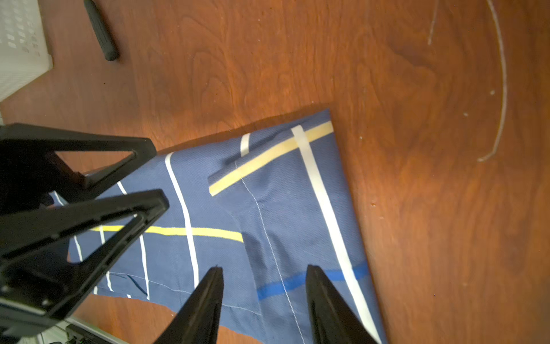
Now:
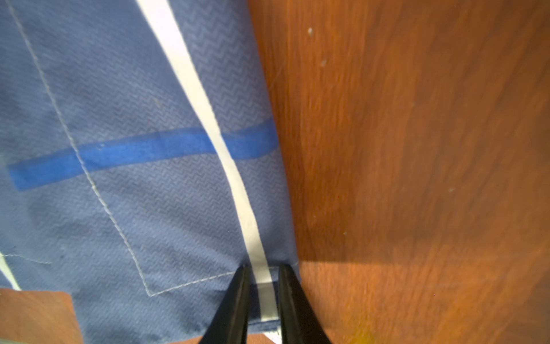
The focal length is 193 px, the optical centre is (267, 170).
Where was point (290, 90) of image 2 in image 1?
[367, 226]
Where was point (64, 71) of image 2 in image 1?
[279, 214]
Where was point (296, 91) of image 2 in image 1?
[370, 227]
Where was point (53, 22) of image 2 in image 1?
[281, 200]
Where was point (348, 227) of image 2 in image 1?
[405, 298]
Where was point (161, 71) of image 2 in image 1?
[316, 217]
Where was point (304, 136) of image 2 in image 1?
[375, 246]
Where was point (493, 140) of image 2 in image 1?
[478, 260]
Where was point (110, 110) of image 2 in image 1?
[292, 228]
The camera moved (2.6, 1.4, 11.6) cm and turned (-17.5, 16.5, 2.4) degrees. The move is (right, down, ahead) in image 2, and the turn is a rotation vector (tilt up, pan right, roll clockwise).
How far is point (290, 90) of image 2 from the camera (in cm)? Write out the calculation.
Same point in image 1: (367, 226)
Lens distortion: small, but non-square pixels can throw off triangulation
Depth ≈ 6.7 cm
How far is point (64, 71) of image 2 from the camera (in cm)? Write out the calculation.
Same point in image 1: (279, 214)
Lens distortion: small, but non-square pixels can throw off triangulation
Depth ≈ 6.4 cm
